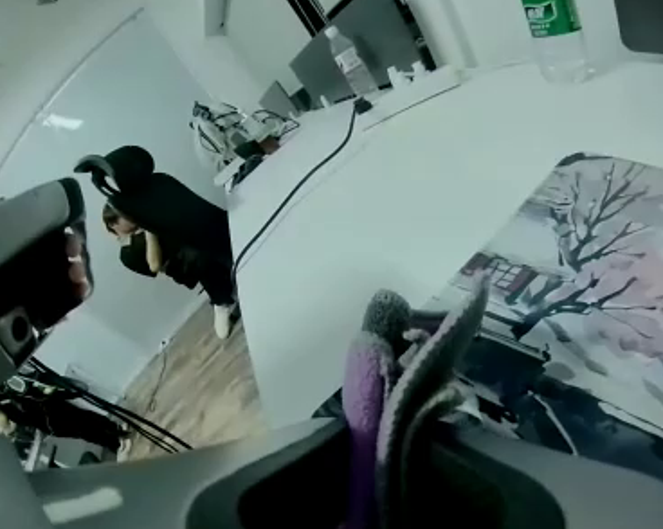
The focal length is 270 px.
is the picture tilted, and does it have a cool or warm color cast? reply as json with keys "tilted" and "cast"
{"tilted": true, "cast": "cool"}
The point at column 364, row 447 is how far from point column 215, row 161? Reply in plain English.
185.0 cm or so.
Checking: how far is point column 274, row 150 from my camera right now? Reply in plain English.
It's 108.0 cm away.
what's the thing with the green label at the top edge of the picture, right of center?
a plastic bottle
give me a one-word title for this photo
workspace
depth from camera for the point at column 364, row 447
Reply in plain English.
8.5 cm.
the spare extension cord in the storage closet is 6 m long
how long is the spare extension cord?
6 m
